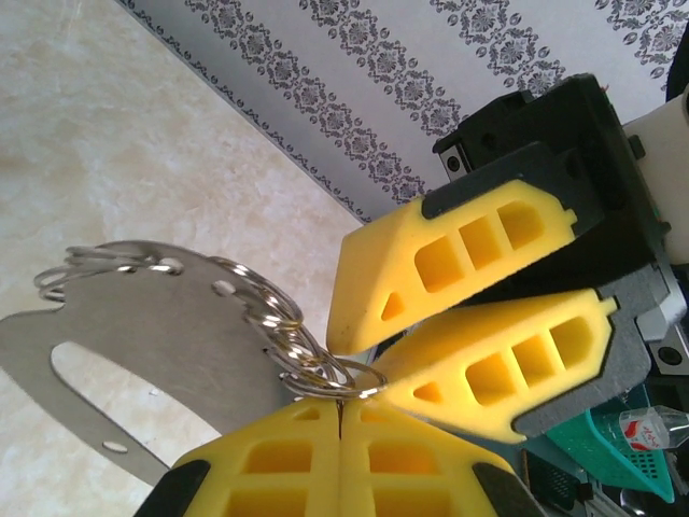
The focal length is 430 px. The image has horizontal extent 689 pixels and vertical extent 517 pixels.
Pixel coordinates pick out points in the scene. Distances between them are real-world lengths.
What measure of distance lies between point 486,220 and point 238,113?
67.3 centimetres

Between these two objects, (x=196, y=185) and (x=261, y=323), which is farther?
(x=196, y=185)

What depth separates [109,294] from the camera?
10.5cm

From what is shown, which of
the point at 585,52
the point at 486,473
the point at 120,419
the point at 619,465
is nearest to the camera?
the point at 486,473

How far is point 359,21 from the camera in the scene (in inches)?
24.57

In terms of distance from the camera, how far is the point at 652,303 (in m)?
0.105

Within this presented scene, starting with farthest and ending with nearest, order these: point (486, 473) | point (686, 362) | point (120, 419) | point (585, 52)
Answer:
point (585, 52)
point (120, 419)
point (686, 362)
point (486, 473)

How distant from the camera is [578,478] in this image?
778mm

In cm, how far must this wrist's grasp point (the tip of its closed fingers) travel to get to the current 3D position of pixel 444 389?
2.4

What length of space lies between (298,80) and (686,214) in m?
0.686

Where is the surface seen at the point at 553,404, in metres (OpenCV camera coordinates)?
(0.051, 0.033, 0.098)

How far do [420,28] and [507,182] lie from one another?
1.958 ft

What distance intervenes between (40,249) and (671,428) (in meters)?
0.937

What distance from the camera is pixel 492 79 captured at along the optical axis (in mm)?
612

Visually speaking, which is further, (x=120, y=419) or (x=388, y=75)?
(x=388, y=75)

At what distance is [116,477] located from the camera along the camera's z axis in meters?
0.367

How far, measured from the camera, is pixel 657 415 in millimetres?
710

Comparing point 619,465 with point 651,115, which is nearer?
point 651,115

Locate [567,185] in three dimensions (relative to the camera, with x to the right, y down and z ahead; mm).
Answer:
(59, -19, 107)

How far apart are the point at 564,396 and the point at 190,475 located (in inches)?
3.30

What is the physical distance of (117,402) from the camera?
395 mm

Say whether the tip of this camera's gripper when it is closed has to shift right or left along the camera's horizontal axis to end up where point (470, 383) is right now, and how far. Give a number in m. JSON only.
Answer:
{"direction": "right", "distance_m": 0.032}

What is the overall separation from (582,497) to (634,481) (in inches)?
3.57

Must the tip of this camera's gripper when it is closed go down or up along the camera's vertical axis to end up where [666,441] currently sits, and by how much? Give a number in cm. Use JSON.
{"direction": "down", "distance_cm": 25.9}

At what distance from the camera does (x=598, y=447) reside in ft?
2.313

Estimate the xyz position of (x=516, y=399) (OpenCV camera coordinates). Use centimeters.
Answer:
(4.1, 3.2, 9.8)

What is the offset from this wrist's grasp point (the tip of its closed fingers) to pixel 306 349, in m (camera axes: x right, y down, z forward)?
(-0.008, -0.014, 0.003)
